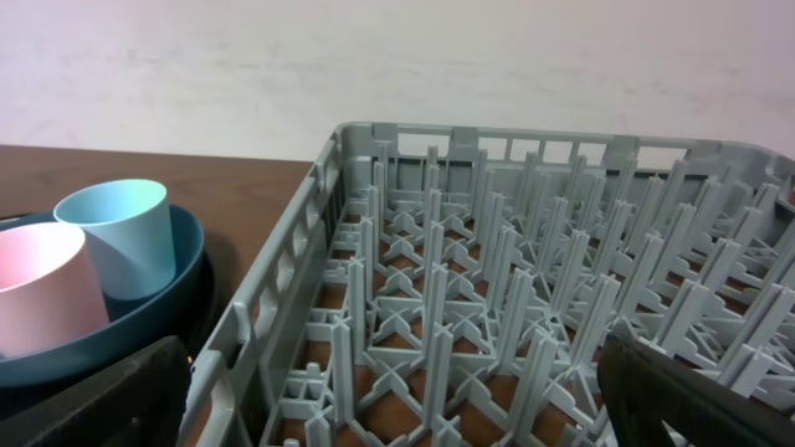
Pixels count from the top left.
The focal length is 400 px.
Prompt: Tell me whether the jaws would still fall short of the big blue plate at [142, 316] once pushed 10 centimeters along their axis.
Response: Yep

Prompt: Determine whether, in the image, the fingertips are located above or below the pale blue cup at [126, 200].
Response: Below

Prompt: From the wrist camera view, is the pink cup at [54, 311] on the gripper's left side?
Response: Yep

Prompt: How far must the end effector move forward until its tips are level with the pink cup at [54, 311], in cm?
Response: 12.5 centimeters

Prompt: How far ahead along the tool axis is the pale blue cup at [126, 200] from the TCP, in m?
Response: 0.247 meters

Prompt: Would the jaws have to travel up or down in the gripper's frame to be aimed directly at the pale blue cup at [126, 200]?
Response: Down

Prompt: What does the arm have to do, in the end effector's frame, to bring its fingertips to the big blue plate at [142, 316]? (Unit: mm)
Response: 172 millimeters left, 100 millimeters down and 148 millimeters forward

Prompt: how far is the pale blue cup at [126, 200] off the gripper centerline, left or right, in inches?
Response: 9.1 inches left

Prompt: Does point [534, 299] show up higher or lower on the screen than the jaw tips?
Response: Higher

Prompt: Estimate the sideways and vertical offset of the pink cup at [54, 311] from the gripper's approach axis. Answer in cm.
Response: 20.8 centimeters left and 7.9 centimeters down

